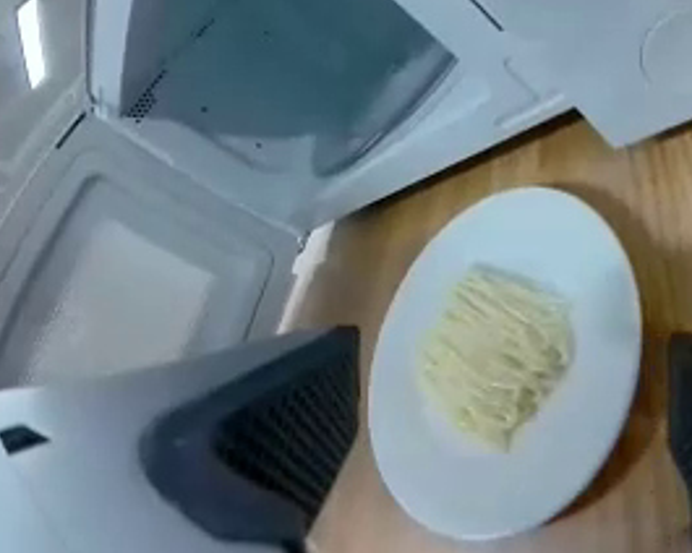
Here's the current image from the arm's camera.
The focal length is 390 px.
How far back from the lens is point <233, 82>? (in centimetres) 37.5 cm.
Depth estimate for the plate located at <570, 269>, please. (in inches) 5.5 in.
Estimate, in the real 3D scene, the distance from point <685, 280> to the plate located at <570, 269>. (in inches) 1.8 in.
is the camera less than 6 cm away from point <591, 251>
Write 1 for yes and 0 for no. 0
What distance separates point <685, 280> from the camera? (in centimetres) 10.0 cm.
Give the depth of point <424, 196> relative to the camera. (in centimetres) 27.9 cm.
